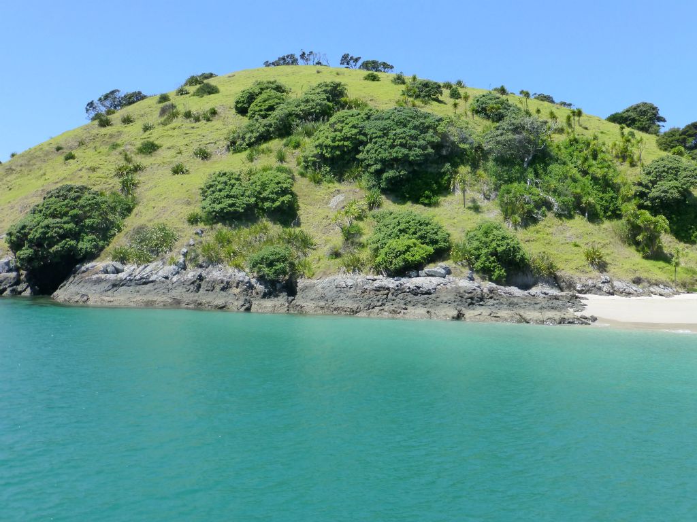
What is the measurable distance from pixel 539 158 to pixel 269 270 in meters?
28.8

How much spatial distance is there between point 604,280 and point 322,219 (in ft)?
77.8

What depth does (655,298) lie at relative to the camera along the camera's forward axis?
34.3 metres

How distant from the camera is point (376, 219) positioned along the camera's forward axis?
42.4 m

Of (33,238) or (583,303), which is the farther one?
(33,238)

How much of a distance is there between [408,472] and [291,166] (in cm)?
4406

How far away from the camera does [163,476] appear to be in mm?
9758

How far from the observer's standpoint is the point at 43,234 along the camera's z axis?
139 ft

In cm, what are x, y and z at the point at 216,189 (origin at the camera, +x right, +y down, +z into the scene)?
(-1221, -659, 4534)

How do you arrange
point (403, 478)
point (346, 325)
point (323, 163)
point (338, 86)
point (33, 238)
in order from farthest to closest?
point (338, 86)
point (323, 163)
point (33, 238)
point (346, 325)
point (403, 478)

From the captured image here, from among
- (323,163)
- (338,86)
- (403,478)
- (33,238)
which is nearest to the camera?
(403,478)

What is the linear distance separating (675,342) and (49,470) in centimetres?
2671

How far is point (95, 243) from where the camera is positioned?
43.8 meters

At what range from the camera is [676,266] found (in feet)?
122

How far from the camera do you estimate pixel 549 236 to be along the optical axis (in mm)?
40312

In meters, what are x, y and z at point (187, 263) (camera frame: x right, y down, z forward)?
(-13.57, 0.20, 41.25)

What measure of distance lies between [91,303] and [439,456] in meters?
36.5

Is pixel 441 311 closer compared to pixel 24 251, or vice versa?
pixel 441 311

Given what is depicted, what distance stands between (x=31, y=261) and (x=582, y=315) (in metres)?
45.0

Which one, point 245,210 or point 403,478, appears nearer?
point 403,478

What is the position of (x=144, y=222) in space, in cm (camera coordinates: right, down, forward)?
(-1931, -364, 4634)

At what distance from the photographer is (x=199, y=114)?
6738 centimetres

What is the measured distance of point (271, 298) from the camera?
38.3m
